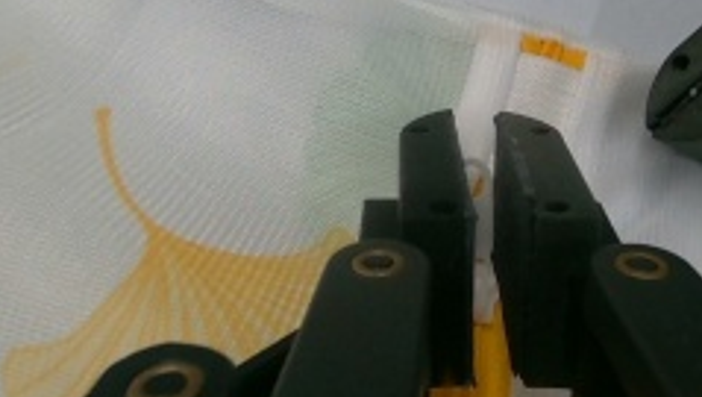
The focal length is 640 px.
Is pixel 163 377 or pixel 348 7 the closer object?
pixel 163 377

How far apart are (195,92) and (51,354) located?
49 mm

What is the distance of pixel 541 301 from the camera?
0.067 metres

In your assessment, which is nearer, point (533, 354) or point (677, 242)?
point (533, 354)

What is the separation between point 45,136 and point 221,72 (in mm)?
32

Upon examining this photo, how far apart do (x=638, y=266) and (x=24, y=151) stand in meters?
0.102

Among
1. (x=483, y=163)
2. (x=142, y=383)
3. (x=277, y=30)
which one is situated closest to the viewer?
(x=142, y=383)

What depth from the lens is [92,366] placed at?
0.340 ft

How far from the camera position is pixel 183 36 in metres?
0.124

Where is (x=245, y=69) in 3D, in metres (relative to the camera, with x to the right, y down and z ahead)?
(-0.019, -0.024, 0.121)

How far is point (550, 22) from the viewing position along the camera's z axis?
4.80 inches

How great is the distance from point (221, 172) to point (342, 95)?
0.025 metres

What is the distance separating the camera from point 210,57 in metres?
0.122

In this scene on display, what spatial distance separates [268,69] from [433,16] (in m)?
0.033

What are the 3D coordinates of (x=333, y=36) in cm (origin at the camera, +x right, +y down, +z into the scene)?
(-0.3, -3.1, 12.2)

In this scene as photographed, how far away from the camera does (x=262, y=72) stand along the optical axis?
0.120 meters

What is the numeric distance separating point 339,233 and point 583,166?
0.045 metres

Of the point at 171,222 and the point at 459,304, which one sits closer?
the point at 459,304

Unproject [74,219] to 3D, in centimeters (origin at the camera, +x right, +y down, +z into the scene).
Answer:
(-4.5, 0.3, 11.2)

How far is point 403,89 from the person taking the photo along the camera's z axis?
0.117m

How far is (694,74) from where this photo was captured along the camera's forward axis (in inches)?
3.88

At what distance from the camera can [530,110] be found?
10.8 cm

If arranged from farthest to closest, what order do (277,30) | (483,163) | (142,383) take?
(277,30)
(483,163)
(142,383)
